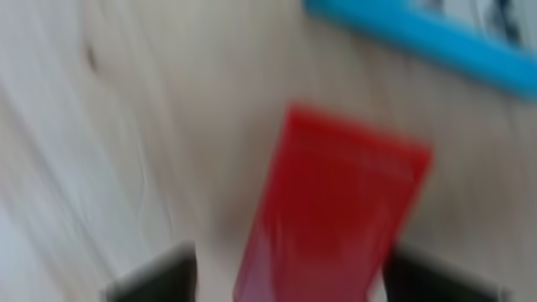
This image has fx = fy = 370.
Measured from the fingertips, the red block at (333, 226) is 24mm away.
